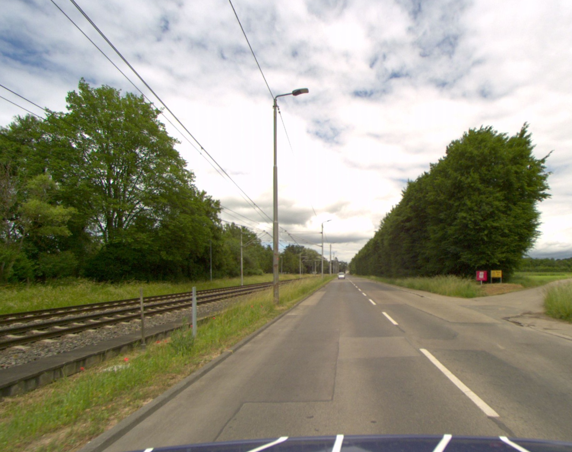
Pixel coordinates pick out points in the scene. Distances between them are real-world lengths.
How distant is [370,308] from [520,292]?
39.3 feet

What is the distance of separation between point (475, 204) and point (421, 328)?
1647cm

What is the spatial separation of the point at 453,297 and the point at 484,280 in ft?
24.6

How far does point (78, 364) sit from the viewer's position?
22.8ft

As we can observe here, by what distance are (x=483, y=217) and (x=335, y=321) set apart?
1679cm

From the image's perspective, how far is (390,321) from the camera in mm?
9502

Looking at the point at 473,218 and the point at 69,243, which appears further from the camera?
the point at 69,243

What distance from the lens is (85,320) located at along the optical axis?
12637 mm

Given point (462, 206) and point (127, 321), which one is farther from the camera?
point (462, 206)

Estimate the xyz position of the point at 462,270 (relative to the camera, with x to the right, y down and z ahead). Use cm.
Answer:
(1504, 357, 2459)

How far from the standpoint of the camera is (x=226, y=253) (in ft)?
199

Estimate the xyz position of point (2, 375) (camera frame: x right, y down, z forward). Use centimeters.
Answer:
(-498, 273, 634)

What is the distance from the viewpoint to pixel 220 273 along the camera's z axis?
5516 cm

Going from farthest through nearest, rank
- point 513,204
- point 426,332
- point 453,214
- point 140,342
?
point 453,214 → point 513,204 → point 140,342 → point 426,332

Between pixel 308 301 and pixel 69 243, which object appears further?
pixel 69 243

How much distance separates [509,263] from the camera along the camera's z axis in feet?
71.9

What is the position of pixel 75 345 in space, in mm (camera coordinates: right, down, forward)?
(-4989, 2969, 8383)

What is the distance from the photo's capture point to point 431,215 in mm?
26980

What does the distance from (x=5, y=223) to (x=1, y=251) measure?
207 cm

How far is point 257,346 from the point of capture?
729 cm

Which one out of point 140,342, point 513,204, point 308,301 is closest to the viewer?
point 140,342

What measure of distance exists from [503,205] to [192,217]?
2929 centimetres

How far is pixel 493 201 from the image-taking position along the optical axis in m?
20.2
